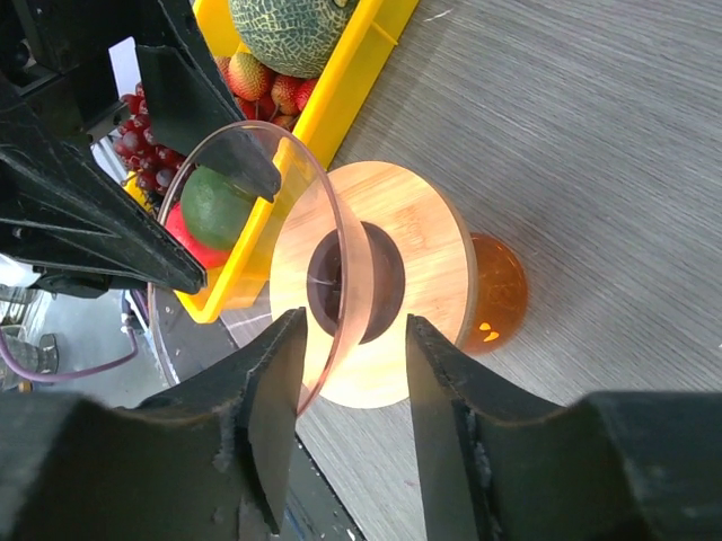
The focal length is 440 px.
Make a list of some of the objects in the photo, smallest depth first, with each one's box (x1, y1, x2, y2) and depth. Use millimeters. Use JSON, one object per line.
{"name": "round wooden lid", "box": [270, 162, 477, 408], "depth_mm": 193}
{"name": "green avocado", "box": [180, 166, 255, 250], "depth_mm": 203}
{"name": "green melon", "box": [229, 0, 359, 79], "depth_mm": 333}
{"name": "yellow plastic crate", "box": [176, 0, 419, 323], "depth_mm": 345}
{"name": "red strawberry", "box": [294, 79, 318, 112], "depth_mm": 386}
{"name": "red strawberry", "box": [271, 74, 303, 115], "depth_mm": 403}
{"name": "red strawberry", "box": [272, 115, 297, 131], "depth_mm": 418}

